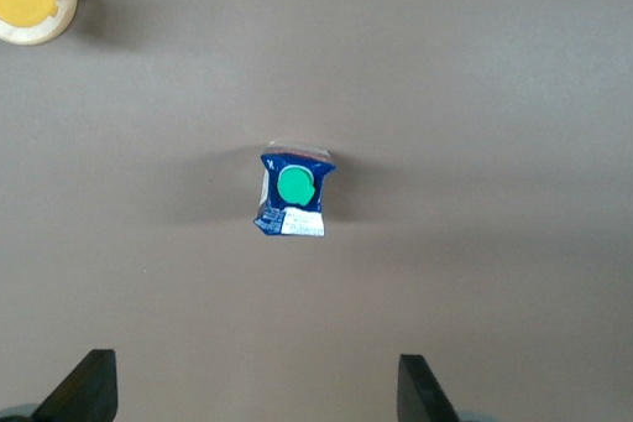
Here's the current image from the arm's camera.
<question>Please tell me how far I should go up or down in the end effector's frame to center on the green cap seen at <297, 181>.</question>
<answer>Up: 5.5 centimeters.</answer>
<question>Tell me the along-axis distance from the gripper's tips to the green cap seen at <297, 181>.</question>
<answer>26.9 centimeters.</answer>
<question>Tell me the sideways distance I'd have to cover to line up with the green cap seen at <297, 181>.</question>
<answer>Right: 1.8 centimeters.</answer>
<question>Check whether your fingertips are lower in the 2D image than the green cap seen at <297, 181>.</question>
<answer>Yes.</answer>
